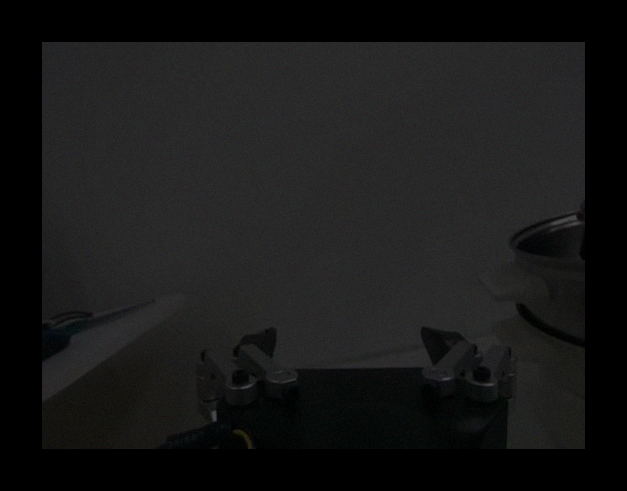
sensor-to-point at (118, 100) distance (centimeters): 67.7
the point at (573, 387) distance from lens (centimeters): 30.3
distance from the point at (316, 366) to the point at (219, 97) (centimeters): 52.9
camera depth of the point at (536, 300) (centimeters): 30.7
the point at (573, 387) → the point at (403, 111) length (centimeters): 48.0
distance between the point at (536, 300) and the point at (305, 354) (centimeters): 47.8
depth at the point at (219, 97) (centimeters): 65.4
